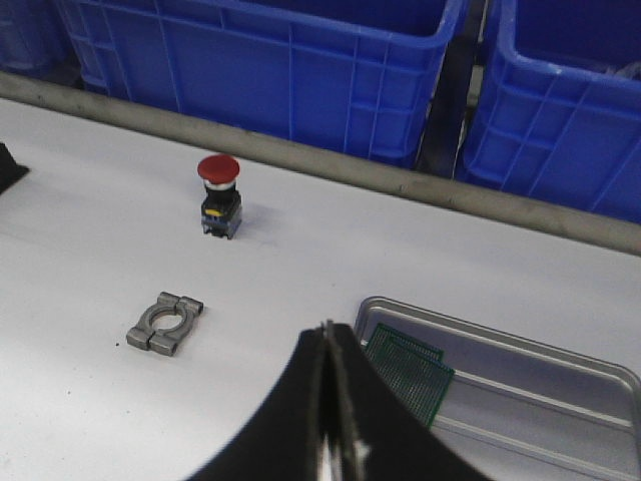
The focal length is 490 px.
**Question:** Depth-wise, which is further back, point (425, 194) or point (459, 317)?
**Answer:** In this photo, of point (425, 194) and point (459, 317), the more distant one is point (425, 194).

**Question:** How far is point (345, 66) from me, looking through this camera?
**Answer:** Point (345, 66) lies at roughly 45.1 cm from the camera.

**Question:** what depth is point (227, 191) at
**Answer:** The camera depth at point (227, 191) is 44.2 cm.

**Question:** Find the distance between point (266, 100) and the camera.
**Answer:** Point (266, 100) appears at a camera distance of 50.9 cm.

**Question:** Give the 3D distance separating point (459, 317) and point (380, 49).
**Answer:** The estimated distance from point (380, 49) to point (459, 317) is 24.2 cm.

**Question:** How far does point (624, 327) lie from the point of view of this shot?
**Answer:** The estimated depth of point (624, 327) from the camera is 43.3 cm.

